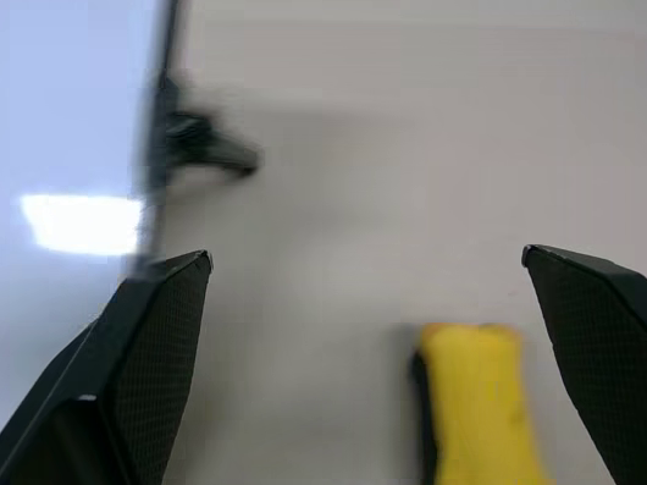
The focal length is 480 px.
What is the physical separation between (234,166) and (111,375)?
0.672 feet

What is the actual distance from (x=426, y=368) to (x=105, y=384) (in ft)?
0.539

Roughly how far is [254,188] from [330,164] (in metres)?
0.051

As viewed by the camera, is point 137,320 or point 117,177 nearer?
point 137,320

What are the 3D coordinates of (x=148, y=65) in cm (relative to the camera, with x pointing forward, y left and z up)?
(17.1, 6.4, 6.4)

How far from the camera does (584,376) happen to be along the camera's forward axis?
0.276 ft

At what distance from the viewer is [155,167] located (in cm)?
16.0

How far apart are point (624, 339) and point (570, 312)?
1.6 cm

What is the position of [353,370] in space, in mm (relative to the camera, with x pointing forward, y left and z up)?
(215, -13, -56)

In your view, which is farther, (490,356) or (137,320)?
(490,356)

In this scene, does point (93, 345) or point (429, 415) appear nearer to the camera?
point (93, 345)

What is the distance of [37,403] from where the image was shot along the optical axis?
58mm

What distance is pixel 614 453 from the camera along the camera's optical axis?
76mm

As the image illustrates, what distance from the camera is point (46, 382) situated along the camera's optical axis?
0.061 meters

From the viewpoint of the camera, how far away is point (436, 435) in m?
0.194

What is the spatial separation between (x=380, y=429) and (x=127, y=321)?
15.6cm

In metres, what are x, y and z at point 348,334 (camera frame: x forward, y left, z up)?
(0.225, -0.012, -0.042)

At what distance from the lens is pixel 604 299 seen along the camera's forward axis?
0.248 feet

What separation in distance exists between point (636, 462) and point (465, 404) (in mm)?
117

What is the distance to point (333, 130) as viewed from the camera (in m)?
0.316

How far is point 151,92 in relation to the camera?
0.537 feet
